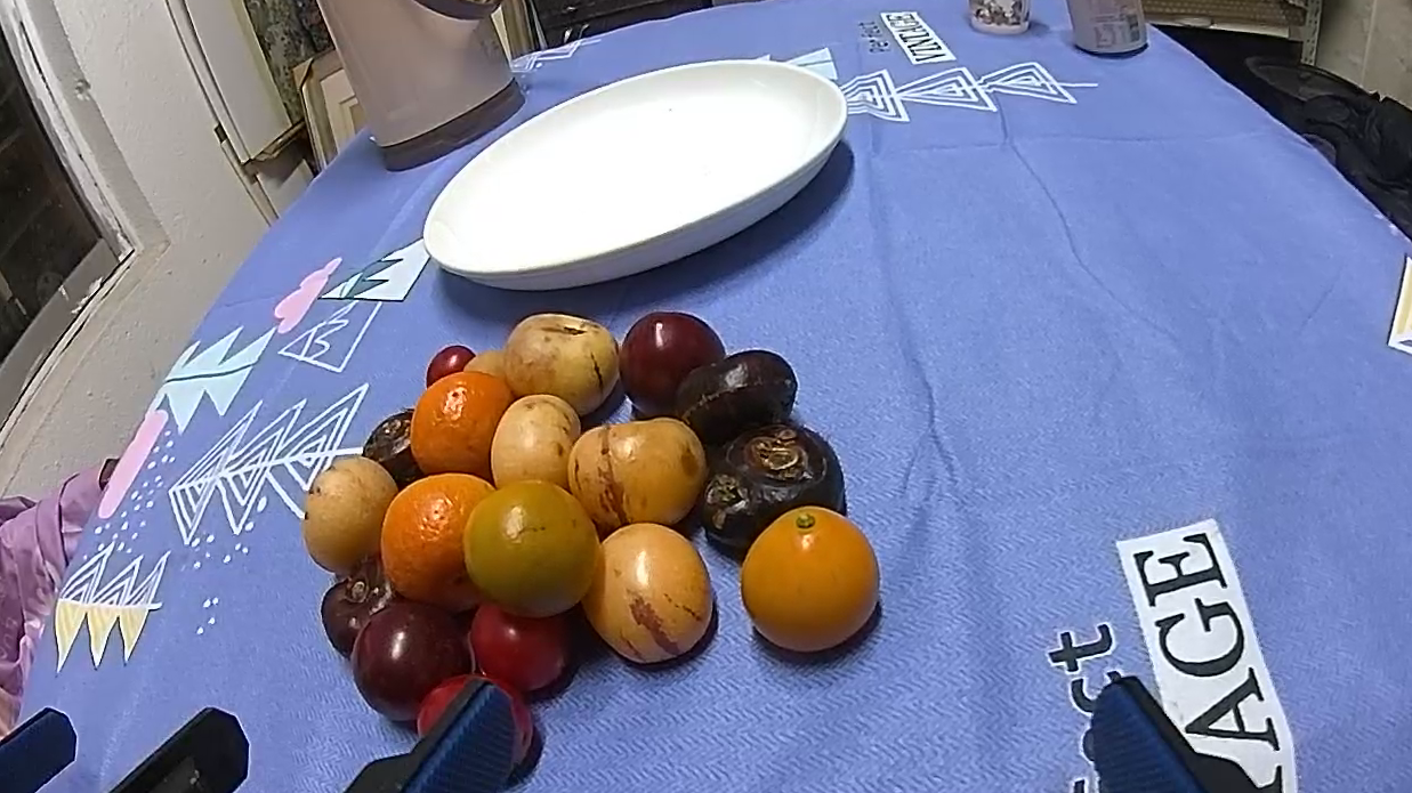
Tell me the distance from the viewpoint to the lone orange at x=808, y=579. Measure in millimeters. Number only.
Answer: 180
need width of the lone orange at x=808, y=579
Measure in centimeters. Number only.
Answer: 3.8
